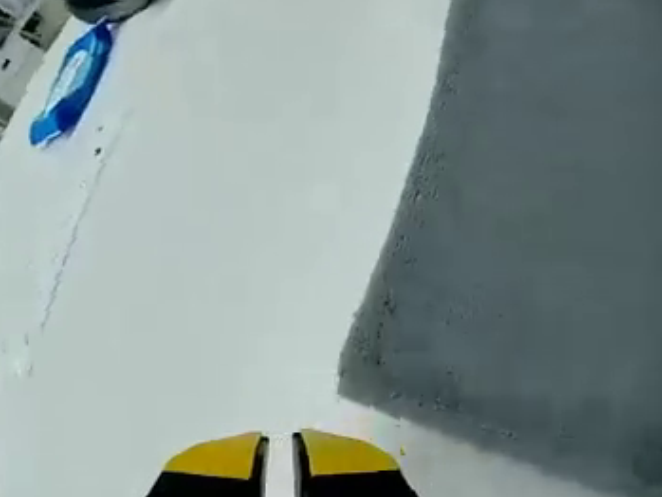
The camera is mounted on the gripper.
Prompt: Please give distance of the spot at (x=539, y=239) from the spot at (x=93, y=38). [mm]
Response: 568mm

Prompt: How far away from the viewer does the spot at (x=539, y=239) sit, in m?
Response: 0.146m

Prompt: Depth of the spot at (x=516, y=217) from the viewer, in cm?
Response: 15.3cm

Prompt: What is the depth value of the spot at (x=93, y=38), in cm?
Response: 42.5cm

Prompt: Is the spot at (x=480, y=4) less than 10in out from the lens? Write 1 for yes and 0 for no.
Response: 1

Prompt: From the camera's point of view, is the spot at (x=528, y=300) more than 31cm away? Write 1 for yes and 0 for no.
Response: 0

